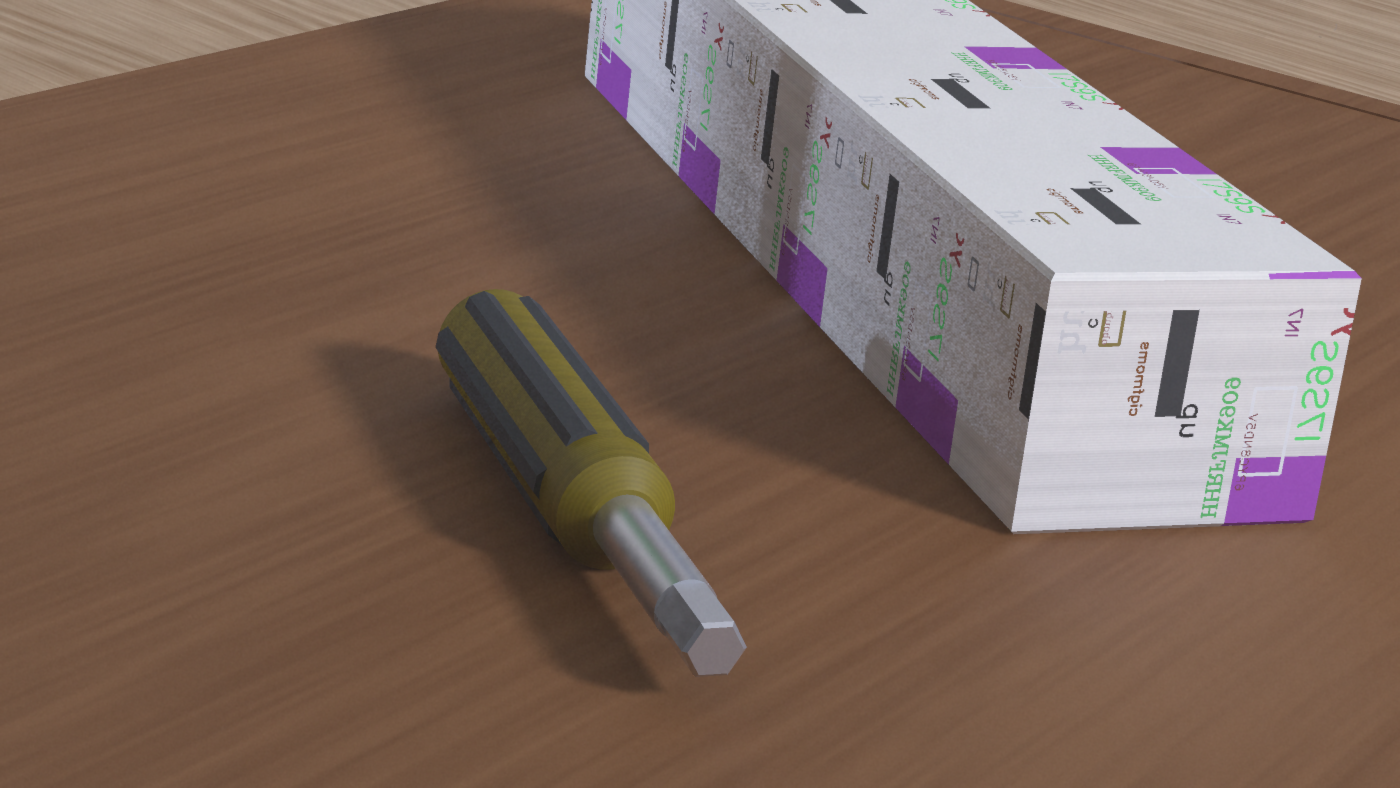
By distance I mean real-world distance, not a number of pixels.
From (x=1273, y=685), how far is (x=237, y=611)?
0.121 m

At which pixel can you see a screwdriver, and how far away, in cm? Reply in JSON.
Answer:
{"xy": [581, 465], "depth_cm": 35.5}

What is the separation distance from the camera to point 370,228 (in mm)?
467

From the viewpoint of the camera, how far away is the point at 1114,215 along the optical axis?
395 mm

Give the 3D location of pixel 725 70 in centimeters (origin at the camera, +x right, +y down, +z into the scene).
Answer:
(0.4, -5.2, 48.3)

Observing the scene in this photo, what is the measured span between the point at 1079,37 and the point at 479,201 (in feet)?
0.615

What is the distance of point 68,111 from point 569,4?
5.23 inches

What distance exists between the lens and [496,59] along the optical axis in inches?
22.21

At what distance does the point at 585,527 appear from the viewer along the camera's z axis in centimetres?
35.3

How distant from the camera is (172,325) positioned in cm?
42.0

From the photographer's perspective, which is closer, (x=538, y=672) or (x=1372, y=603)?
(x=538, y=672)

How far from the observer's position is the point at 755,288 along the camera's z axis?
1.511ft

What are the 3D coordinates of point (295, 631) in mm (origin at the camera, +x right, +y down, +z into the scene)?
(-46, 27, 338)

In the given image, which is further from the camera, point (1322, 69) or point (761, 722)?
point (1322, 69)

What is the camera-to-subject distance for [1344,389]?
0.447 m

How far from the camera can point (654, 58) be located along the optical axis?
1.698 ft

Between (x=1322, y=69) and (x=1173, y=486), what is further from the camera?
(x=1322, y=69)

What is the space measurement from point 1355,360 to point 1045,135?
0.068m
